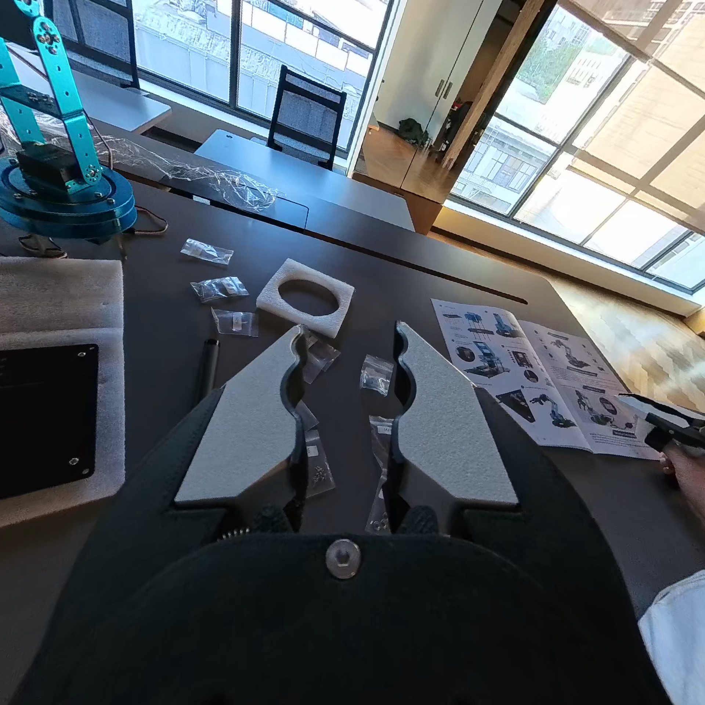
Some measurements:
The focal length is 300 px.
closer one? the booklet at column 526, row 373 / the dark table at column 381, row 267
the booklet
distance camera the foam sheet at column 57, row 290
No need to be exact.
12 in
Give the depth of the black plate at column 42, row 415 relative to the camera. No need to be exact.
9 in
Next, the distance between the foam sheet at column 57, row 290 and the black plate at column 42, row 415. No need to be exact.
6 in
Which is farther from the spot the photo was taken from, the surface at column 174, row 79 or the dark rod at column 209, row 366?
the surface at column 174, row 79
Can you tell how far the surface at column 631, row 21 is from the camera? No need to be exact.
97 in
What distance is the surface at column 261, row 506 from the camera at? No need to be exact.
3 in
